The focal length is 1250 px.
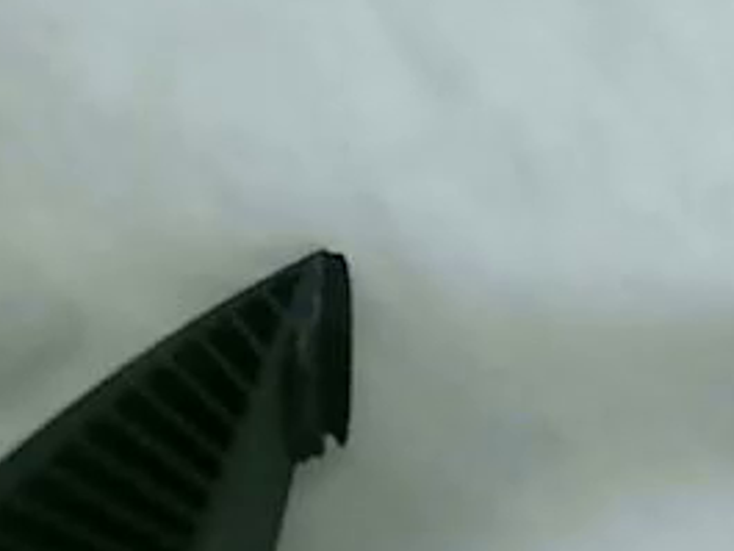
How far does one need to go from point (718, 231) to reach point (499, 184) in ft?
0.071

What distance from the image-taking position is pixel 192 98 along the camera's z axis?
0.401ft

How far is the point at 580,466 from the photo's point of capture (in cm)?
12.9

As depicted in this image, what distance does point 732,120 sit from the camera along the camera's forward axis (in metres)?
0.117

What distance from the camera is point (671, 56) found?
0.379 ft

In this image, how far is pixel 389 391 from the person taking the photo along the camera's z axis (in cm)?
12.9

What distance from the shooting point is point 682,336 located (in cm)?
12.4

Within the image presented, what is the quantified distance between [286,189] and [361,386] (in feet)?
0.071

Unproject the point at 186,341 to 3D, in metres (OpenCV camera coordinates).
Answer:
(-0.015, 0.006, 0.110)

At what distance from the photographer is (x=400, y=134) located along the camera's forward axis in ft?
0.396

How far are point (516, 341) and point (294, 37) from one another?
0.123 ft

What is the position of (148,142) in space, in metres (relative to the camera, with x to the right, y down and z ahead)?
(-0.022, -0.013, 0.124)

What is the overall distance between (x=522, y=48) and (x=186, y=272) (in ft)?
0.133

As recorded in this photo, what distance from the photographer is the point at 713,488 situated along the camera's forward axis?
0.128m

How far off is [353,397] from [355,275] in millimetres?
13

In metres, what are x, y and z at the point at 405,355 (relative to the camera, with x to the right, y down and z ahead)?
(0.004, 0.008, 0.128)

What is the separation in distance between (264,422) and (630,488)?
0.137ft

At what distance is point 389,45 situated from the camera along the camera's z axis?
118 mm
